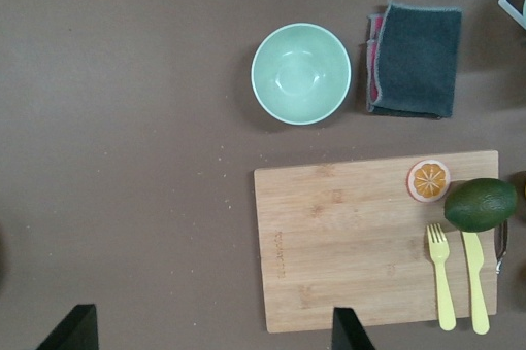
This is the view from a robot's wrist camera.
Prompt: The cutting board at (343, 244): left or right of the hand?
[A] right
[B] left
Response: A

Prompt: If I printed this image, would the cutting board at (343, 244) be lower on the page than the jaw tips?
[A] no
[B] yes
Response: A

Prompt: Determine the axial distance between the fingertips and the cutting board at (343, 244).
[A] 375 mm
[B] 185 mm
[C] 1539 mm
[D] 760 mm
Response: A

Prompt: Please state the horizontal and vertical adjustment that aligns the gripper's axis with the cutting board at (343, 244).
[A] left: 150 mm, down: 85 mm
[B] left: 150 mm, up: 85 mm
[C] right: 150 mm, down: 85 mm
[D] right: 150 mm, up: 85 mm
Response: C

